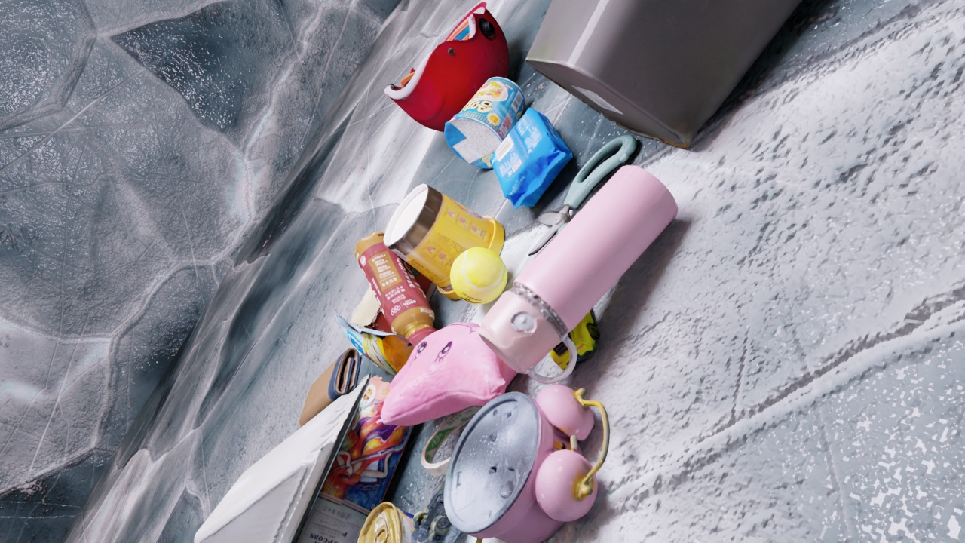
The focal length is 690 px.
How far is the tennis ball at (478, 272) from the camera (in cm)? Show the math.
Edges: (449, 275), (508, 275)
Actual size ≈ 6.7 cm
Size in the image = 508 − 449 = 59 px
Depth = focal length × actual size / size in the image = 690 × 6.7 / 59 = 78.4 cm
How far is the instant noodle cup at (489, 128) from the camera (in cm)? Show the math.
Edges: (507, 78), (460, 158)
Actual size ≈ 13.6 cm
Size in the image = √((507 − 460)² + (158 − 78)²) = 93 px
Depth = focal length × actual size / size in the image = 690 × 13.6 / 93 = 100.9 cm
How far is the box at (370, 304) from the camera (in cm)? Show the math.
Edges: (355, 325), (419, 272)
Actual size ≈ 11.7 cm
Size in the image = √((419 − 355)² + (325 − 272)²) = 83 px
Depth = focal length × actual size / size in the image = 690 × 11.7 / 83 = 97.3 cm
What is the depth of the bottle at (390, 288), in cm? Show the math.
Edges: (368, 235), (421, 340)
Actual size ≈ 14.9 cm
Size in the image = √((421 − 368)² + (340 − 235)²) = 118 px
Depth = focal length × actual size / size in the image = 690 × 14.9 / 118 = 87.1 cm
